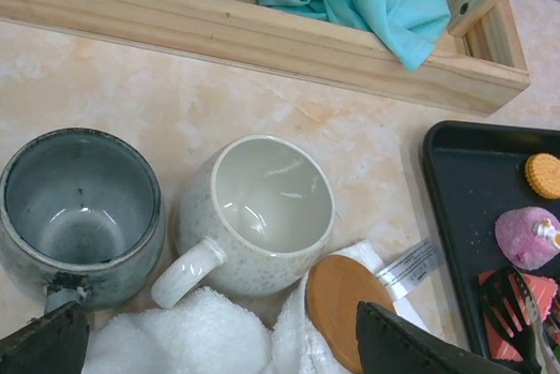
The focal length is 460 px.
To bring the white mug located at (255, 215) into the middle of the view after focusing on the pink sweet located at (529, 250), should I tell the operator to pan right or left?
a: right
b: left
b
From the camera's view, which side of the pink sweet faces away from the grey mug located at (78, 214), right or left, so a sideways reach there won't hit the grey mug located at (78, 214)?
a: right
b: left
a
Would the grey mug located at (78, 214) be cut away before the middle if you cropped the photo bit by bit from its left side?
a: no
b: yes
b
